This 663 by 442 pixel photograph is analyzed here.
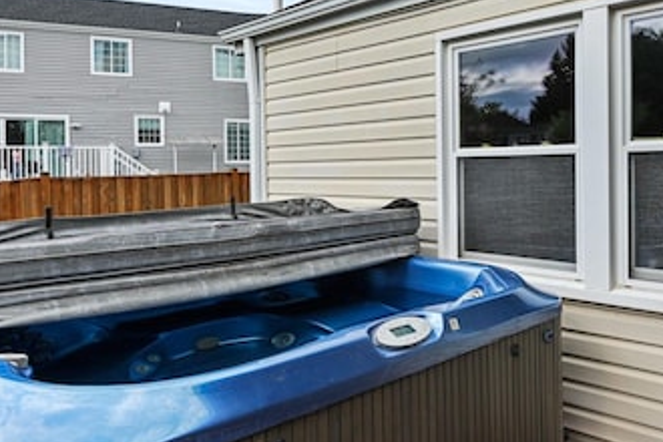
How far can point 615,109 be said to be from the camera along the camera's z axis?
8.81 feet

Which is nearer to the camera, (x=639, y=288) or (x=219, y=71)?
(x=639, y=288)

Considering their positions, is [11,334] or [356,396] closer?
[356,396]

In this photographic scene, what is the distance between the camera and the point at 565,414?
10.0ft

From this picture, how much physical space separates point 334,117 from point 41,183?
159 inches

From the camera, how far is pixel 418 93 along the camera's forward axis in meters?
3.59

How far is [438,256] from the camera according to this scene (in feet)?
11.8

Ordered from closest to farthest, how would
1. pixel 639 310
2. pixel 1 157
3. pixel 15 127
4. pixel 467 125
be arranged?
pixel 639 310 → pixel 467 125 → pixel 1 157 → pixel 15 127

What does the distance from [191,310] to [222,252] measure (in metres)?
0.78

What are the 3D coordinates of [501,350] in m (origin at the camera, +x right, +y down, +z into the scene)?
(0.62, 0.47, 2.25)

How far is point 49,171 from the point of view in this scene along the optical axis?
1270 cm

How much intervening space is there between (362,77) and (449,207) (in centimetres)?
107

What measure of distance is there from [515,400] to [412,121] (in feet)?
6.04

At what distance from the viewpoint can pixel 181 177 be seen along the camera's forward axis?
26.3 ft

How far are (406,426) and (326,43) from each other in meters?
2.93

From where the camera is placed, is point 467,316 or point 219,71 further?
point 219,71

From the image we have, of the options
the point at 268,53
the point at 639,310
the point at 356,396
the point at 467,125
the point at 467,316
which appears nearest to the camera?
the point at 356,396

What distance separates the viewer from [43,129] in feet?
48.5

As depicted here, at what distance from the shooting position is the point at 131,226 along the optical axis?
3032mm

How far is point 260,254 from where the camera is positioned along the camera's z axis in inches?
105

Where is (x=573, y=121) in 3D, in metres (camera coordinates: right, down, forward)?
(1.17, -0.48, 2.88)

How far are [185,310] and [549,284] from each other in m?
1.81

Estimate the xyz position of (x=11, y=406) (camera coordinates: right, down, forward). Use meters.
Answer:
(-0.70, 0.40, 1.46)
